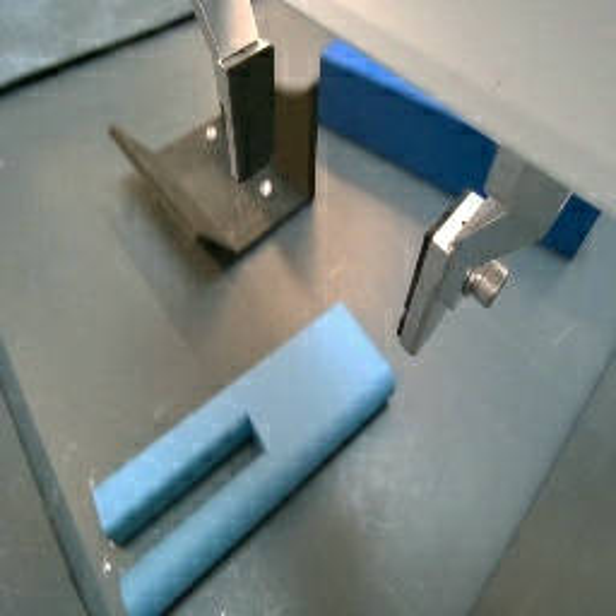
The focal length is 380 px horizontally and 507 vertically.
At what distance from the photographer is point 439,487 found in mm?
198

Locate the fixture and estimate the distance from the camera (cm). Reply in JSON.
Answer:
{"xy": [217, 198], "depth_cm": 29.3}

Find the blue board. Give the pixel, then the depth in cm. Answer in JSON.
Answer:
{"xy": [407, 109], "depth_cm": 29.5}

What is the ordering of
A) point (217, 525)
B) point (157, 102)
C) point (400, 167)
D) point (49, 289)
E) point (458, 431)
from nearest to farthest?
point (217, 525), point (458, 431), point (49, 289), point (400, 167), point (157, 102)

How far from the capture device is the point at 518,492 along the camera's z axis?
19.7 centimetres

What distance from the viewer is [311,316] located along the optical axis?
0.25 m

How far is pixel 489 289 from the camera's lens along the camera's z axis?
110 mm

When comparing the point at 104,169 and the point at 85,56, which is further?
the point at 85,56

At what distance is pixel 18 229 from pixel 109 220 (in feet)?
0.22

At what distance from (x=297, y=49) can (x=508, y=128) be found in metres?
0.42

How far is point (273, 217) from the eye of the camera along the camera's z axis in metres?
0.28

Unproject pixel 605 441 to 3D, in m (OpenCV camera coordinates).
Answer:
(0.155, 0.050, 0.190)

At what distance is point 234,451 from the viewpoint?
20.4cm

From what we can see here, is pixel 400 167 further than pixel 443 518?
Yes

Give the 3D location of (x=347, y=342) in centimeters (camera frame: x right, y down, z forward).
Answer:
(2.7, 1.4, 21.6)

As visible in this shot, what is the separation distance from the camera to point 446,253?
107 mm

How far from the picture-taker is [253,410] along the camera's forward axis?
0.20m

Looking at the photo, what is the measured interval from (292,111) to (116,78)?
0.778 feet

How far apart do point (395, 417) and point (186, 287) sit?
151 millimetres
